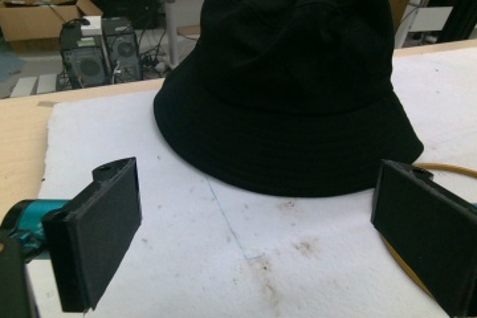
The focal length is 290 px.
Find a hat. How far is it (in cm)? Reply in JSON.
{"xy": [292, 93], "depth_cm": 23.5}
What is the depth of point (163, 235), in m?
0.200
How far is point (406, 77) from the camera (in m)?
0.425
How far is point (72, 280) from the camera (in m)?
0.064
